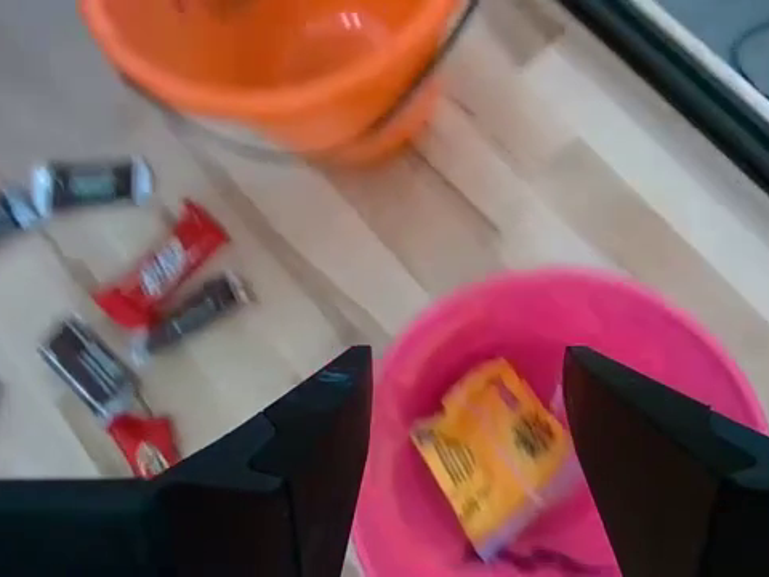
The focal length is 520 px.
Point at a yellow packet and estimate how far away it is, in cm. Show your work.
Pixel: (492, 449)
Edge pixels: (443, 397), (538, 510)
Size in pixels = √((538 − 443)² + (510 − 397)²) = 148 px
True size ≈ 7.5 cm
Distance = focal length × true size / size in pixels = 520 × 7.5 / 148 = 26.4 cm
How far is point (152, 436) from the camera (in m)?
0.30
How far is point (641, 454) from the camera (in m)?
0.08
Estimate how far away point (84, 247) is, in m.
0.34
